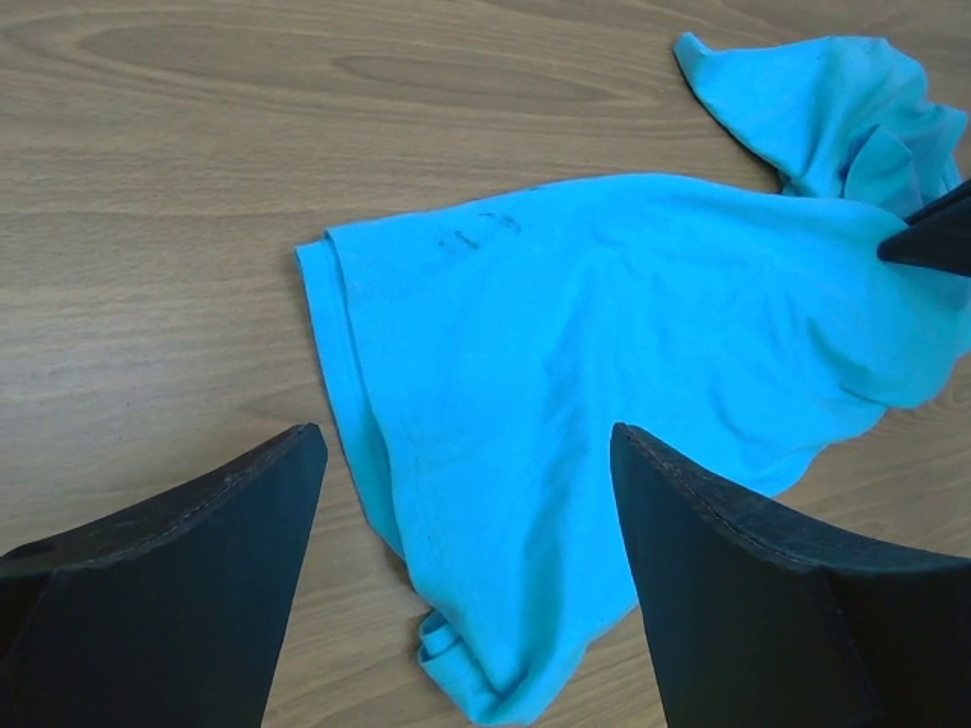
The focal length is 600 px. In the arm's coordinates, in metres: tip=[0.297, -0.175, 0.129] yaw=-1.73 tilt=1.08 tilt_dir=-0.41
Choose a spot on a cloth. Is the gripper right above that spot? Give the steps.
Cloth: pixel (733, 322)
Where the gripper would land: (364, 443)
Offset right in the picture: about 0.207 m
Offset up in the picture: about 0.068 m
Picture right, in the arm's axes = (cos(yaw), sin(yaw)) = (cos(-1.73), sin(-1.73)) = (-0.159, -0.987)
Picture up, in the arm's axes = (-sin(yaw), cos(yaw)) = (0.987, -0.159)
Move = offset right * picture right + offset up * picture up = 0.207 * (-0.159, -0.987) + 0.068 * (0.987, -0.159) = (0.034, -0.215) m
Target = tip + move = (0.297, -0.175) + (0.034, -0.215) = (0.331, -0.390) m
Distance to move = sqrt(0.034^2 + (-0.215)^2) = 0.218 m
Lined up (within 0.02 m)? 0.218 >= 0.02, so no
